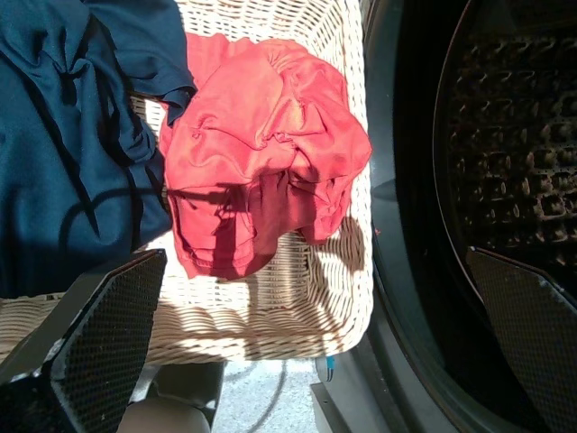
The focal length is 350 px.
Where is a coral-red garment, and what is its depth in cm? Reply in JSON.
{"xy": [261, 153], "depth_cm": 25.9}
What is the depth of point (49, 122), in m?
0.229
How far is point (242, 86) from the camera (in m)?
0.265
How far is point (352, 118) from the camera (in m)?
0.261
